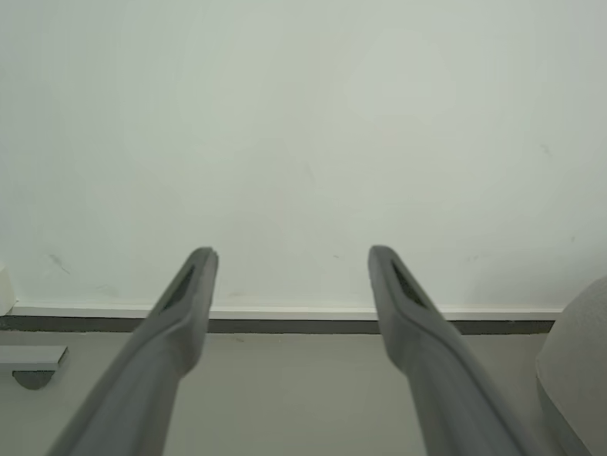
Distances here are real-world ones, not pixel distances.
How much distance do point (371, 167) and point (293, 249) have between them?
213 mm

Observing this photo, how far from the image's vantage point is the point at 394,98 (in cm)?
62.4

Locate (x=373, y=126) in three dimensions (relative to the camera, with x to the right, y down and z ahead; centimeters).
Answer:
(11.8, -17.1, 64.2)

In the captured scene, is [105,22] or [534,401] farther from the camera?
[534,401]

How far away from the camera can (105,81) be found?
0.566 m

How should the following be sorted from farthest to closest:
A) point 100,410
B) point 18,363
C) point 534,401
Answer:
point 534,401, point 18,363, point 100,410

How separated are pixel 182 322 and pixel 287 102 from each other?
0.574m

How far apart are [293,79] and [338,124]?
10.5 centimetres

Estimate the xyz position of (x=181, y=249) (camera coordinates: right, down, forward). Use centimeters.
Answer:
(-23.3, 4.1, 71.2)

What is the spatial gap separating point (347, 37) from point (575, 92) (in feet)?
1.332

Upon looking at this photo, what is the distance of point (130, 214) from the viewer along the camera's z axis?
66.9 centimetres

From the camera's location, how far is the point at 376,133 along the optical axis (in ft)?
2.120

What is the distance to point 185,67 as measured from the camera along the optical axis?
569mm

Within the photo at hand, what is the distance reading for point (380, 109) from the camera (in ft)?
2.062

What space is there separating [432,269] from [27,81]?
800 millimetres

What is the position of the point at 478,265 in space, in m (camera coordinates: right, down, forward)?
(0.365, 0.077, 0.796)

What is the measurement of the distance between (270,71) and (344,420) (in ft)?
1.966

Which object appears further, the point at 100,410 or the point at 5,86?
the point at 5,86

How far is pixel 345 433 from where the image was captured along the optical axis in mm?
636

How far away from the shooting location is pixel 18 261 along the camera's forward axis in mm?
690

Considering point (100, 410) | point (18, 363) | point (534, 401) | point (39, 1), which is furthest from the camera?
point (534, 401)

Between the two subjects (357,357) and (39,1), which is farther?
(357,357)

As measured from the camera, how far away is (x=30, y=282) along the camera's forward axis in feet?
2.339
